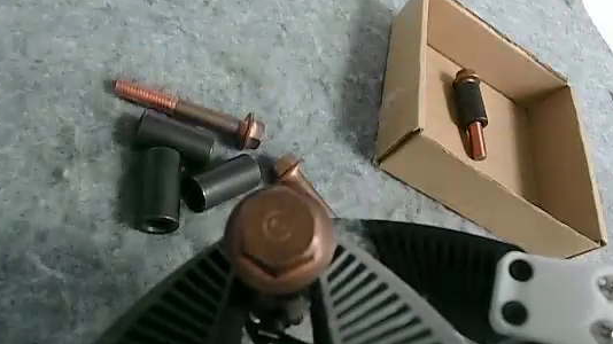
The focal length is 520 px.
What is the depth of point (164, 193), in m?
0.207
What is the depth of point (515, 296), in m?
0.126
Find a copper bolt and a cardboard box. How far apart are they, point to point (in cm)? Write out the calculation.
Copper bolt: at (245, 131), depth ≈ 23.9 cm
Cardboard box: at (528, 102), depth ≈ 40.4 cm
Difference across the image ≈ 20.7 cm
Depth difference = 40.4 − 23.9 = 16.5 cm
Distance = √(difference across the image² + depth difference²) = √(20.7² + 16.5²) = 26.5 cm
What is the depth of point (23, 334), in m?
0.170
